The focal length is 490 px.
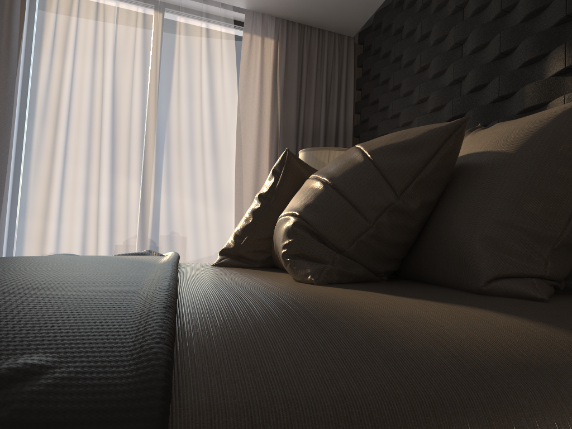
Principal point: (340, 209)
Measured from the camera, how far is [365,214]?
114cm

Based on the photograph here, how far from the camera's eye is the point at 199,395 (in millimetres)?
462

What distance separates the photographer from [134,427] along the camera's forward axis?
1.30ft

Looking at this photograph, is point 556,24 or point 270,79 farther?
point 270,79

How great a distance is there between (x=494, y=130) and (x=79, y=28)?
3.19m

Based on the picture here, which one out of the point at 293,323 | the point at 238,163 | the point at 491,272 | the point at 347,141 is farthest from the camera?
the point at 347,141

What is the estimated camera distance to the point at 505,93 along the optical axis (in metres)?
2.15

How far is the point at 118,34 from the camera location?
11.2ft

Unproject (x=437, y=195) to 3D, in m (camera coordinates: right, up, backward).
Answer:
(0.24, 0.03, -1.18)

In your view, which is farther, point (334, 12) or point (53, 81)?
point (334, 12)

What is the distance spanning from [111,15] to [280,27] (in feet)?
4.11

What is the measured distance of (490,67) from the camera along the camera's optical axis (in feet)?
7.55

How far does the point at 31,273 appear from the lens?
2.75ft

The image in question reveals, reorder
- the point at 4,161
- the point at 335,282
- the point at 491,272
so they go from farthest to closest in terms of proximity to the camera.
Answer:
the point at 4,161 > the point at 335,282 > the point at 491,272

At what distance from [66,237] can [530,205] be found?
124 inches

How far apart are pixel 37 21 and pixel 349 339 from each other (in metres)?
3.57

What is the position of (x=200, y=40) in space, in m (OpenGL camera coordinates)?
(-1.05, 1.28, -3.71)

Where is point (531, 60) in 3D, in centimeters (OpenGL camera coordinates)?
(78, 61, -201)

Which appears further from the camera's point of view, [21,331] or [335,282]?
[335,282]

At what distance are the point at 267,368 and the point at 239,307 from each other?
0.66ft

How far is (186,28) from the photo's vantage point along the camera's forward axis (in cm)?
369

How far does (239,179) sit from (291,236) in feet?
8.98

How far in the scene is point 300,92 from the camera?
4084 mm
